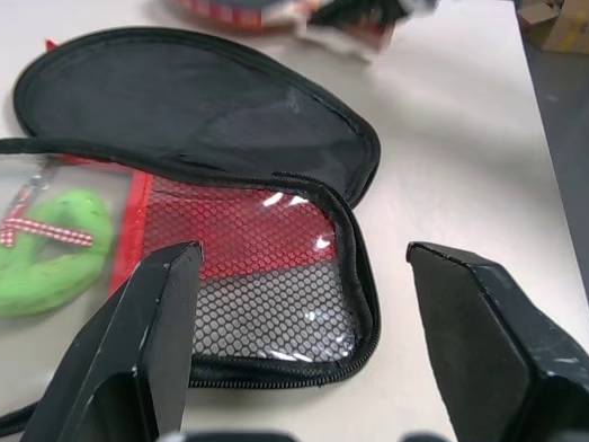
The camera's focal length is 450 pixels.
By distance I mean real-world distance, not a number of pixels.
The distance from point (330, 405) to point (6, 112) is 27.6 cm.
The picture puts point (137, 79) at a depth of 33.2 cm.
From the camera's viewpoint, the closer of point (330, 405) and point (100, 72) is point (330, 405).
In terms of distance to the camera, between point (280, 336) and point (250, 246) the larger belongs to point (250, 246).
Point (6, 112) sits 28.4 cm from the camera.
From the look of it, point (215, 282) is 20.1 cm from the camera.
